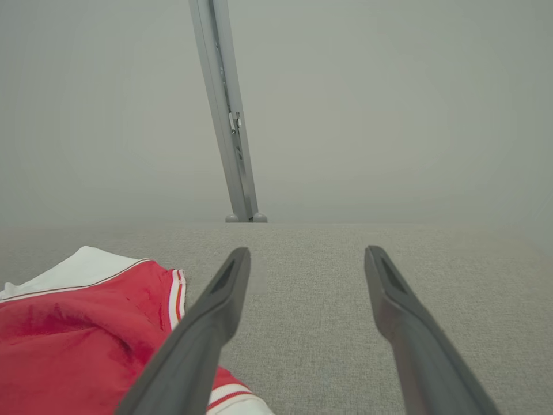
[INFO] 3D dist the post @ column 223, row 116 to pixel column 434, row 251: 0.544 meters
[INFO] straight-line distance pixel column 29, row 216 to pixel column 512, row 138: 1.371 meters
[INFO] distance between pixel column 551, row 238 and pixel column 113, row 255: 0.939 meters
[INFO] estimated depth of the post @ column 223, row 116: 0.695 meters
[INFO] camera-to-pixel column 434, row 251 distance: 0.359 meters
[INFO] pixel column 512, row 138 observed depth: 0.568 meters
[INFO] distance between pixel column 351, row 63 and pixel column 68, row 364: 0.640 meters
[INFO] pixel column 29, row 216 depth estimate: 0.969 meters
